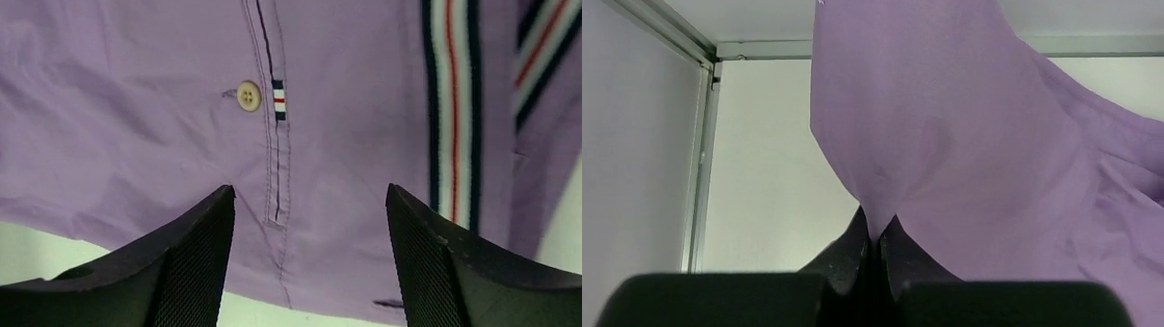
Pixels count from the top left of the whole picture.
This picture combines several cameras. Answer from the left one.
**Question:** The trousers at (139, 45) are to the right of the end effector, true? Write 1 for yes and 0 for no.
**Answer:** 0

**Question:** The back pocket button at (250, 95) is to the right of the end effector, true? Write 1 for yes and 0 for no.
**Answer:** 0

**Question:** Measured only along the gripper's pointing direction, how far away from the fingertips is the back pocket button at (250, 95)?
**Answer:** Roughly 2.8 inches.

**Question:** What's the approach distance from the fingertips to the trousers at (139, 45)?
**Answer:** Roughly 4.2 inches.

